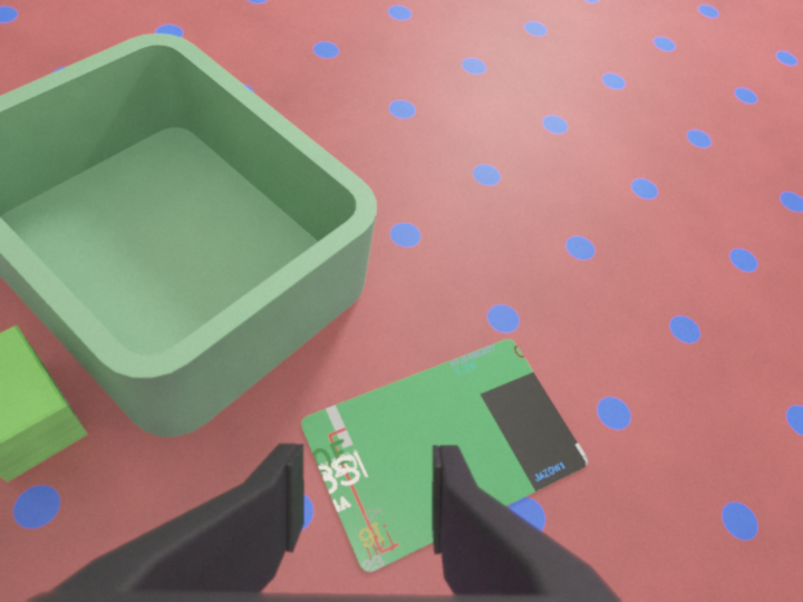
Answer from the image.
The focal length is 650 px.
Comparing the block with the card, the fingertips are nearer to the card.
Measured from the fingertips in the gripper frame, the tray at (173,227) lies 80 millimetres to the left, 69 millimetres up and 88 millimetres forward.
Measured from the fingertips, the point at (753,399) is 165 millimetres away.
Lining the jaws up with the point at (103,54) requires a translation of 101 millimetres to the left and 132 millimetres up.
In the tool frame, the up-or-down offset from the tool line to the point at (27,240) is 64 millimetres up.
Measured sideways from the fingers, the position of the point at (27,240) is 129 millimetres to the left.
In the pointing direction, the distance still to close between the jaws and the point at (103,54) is 79 millimetres.
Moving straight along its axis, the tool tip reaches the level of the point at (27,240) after 75 millimetres.
